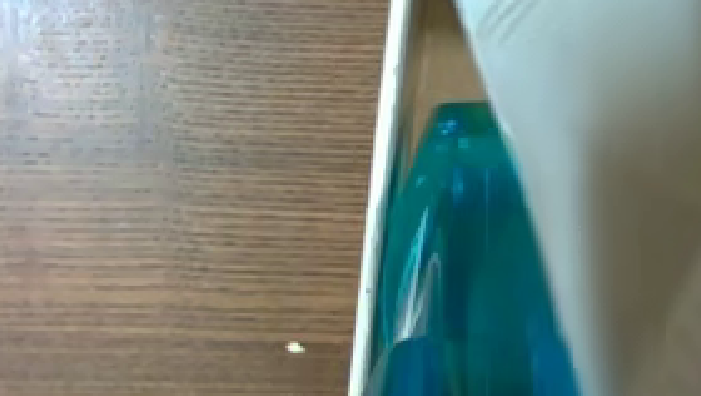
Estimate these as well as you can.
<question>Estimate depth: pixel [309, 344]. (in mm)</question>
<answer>250 mm</answer>
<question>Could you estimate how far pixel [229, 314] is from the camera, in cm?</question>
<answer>25.2 cm</answer>
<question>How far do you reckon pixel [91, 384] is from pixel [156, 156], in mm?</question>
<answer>75 mm</answer>
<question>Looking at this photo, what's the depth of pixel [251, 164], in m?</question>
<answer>0.242 m</answer>
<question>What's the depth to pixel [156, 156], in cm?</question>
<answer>24.6 cm</answer>
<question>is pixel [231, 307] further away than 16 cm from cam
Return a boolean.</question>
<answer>true</answer>
